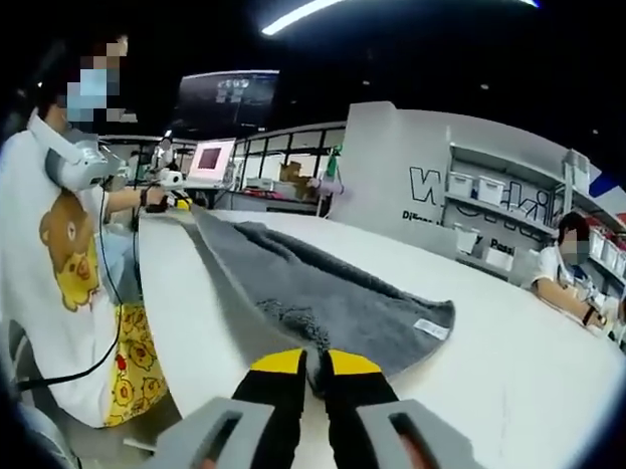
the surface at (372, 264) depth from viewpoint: 58 cm
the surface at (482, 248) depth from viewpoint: 197 cm
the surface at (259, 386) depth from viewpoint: 7 cm
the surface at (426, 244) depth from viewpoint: 145 cm
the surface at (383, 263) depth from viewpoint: 62 cm
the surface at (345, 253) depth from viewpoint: 63 cm
